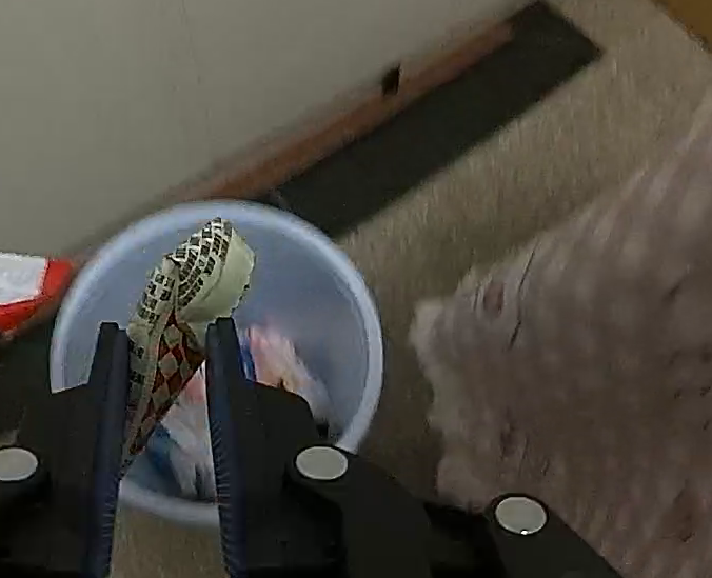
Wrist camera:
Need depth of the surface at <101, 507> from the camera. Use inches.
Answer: 2.9 in
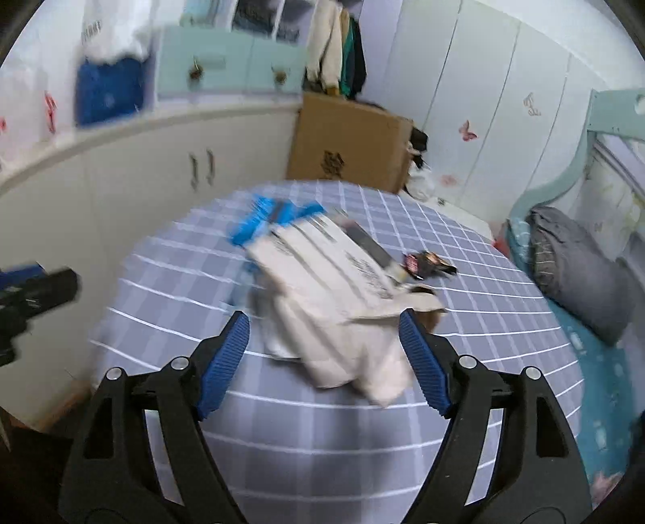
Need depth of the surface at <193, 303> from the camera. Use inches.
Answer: 7.1 in
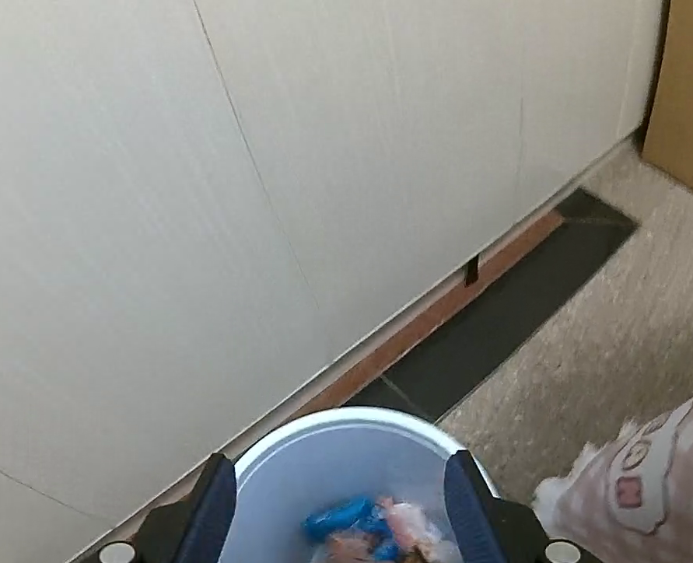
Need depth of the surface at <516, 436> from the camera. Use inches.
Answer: 24.1 in
